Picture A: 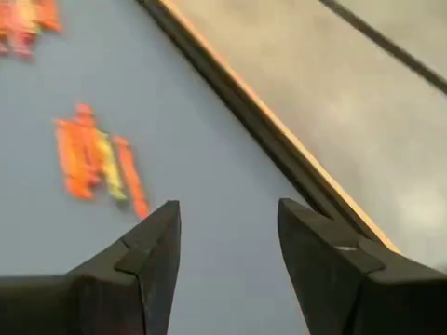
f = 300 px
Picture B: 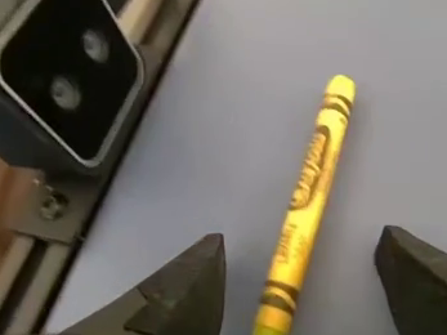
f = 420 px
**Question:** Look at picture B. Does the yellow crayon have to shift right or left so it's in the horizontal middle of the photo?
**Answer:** left

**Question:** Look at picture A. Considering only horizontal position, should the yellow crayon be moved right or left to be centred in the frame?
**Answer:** right

